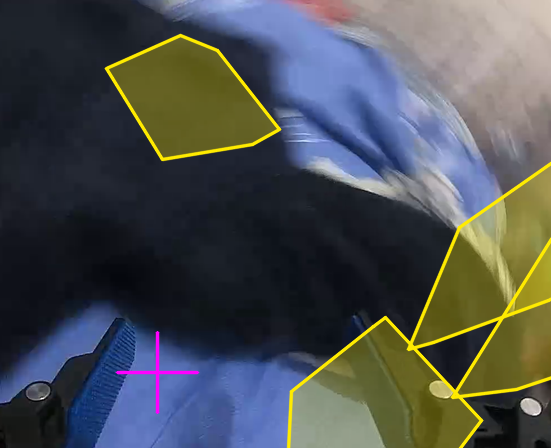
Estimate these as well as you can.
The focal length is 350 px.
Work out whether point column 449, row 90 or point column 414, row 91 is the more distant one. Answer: point column 449, row 90
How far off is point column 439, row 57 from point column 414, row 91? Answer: 79.4cm
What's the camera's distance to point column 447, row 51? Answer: 115.7cm
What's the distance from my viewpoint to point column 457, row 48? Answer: 113.3cm
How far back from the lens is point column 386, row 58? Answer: 61.4cm
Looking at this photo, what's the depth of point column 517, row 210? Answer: 92.5cm
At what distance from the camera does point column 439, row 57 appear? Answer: 118.0cm
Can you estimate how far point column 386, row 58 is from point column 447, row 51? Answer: 81.4cm
